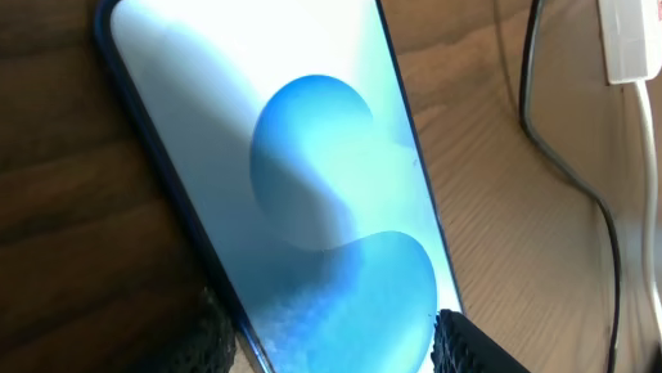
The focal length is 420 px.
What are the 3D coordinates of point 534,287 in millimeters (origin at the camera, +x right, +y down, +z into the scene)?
(109, 54, 223)

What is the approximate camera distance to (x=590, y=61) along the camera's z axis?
270 mm

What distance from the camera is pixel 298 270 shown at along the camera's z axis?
9.7 cm

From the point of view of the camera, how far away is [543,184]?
0.23m

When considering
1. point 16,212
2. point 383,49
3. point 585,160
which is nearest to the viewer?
point 16,212

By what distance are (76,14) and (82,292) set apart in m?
0.05

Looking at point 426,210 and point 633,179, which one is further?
point 633,179

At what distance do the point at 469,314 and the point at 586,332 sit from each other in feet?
0.55

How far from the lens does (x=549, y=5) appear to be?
0.22 meters

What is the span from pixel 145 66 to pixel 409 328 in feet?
0.32

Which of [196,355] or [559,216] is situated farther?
[559,216]

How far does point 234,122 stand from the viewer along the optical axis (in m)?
0.09

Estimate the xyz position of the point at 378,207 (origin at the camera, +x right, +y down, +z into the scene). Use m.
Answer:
(0.013, 0.006, 0.114)

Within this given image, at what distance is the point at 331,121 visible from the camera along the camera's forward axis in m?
0.10

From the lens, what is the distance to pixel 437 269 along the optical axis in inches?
5.21

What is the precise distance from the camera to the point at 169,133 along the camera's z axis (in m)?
0.08

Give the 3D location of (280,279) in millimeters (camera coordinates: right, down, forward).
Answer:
(-11, 21, 94)

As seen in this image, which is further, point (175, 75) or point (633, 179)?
point (633, 179)

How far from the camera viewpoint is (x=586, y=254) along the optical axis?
11.05 inches

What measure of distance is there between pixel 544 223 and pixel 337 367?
0.567ft

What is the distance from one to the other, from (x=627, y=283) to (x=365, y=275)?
349 mm

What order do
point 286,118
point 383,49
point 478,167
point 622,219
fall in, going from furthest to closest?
1. point 622,219
2. point 478,167
3. point 383,49
4. point 286,118
